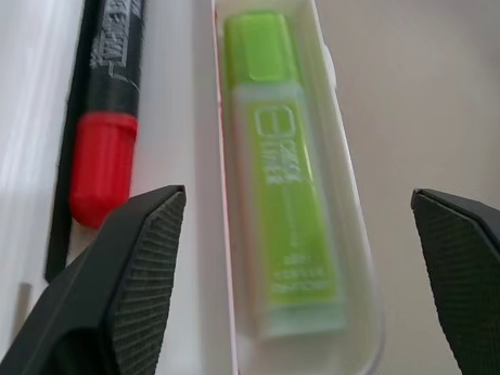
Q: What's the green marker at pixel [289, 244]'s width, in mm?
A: roughly 22 millimetres
